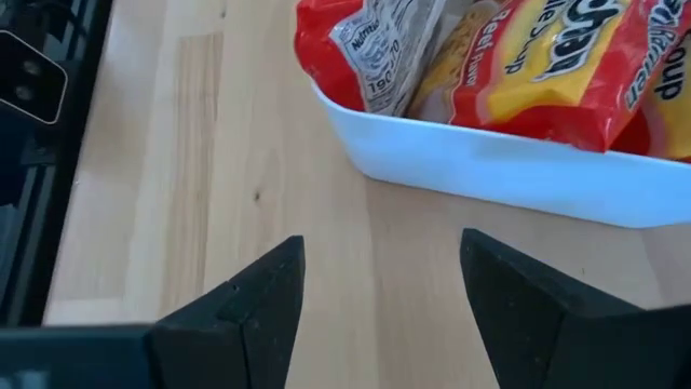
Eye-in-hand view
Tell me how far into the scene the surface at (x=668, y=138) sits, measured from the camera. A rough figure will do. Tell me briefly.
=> About 12 cm.
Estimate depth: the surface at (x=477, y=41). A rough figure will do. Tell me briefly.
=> 16 cm from the camera.
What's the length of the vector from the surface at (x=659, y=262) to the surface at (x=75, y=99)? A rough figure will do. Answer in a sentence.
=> The distance is about 35 cm.
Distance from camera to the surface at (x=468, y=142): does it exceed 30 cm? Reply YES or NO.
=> NO
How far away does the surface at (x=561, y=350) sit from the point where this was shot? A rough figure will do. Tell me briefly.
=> Roughly 6 cm.
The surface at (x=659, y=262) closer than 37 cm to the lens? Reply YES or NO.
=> YES
